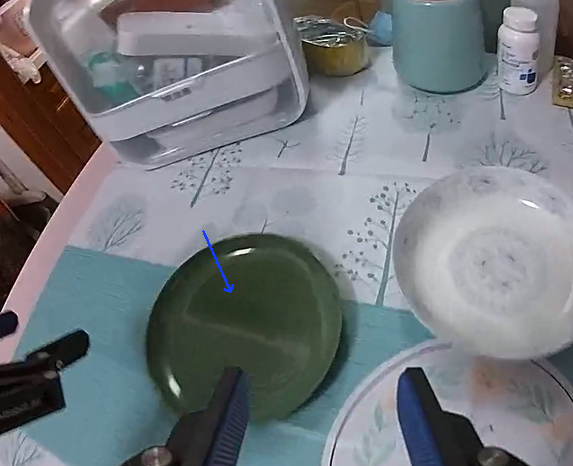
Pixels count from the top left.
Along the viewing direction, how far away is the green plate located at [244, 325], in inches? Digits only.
13.6
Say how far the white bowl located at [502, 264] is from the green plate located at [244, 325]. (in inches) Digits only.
8.8
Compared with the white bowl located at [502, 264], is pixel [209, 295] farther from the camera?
yes
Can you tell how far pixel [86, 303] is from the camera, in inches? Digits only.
16.7
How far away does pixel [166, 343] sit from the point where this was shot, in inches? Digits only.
13.8
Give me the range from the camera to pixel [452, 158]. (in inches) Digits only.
15.4
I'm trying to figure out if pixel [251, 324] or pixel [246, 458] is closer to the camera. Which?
pixel [246, 458]
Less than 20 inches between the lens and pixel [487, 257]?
yes
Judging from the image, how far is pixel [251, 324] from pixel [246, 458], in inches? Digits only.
4.4
